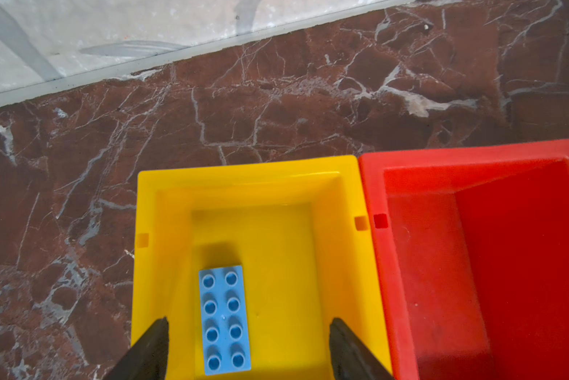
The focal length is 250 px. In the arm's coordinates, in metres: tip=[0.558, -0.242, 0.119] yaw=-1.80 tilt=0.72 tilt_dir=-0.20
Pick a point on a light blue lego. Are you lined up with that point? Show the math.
Light blue lego: at (225, 319)
Where the gripper would land if it went straight down: (250, 298)
Error right in the image ≈ -0.017 m
Error up in the image ≈ -0.010 m
Image right, in the arm's axes = (cos(yaw), sin(yaw)) = (cos(-1.80), sin(-1.80)) = (-0.227, -0.974)
Image up, in the arm's axes = (-sin(yaw), cos(yaw)) = (0.974, -0.227)
Move = error right · image right + error up · image up = -0.017 · (-0.227, -0.974) + (-0.010) · (0.974, -0.227) = (-0.006, 0.019) m
New position = tip + move = (0.558, -0.242) + (-0.006, 0.019) = (0.552, -0.223) m
Distance to move = √((-0.006)² + 0.019²) = 0.01992 m
Lined up (within 0.02 m)? 0.01992 < 0.02, so yes
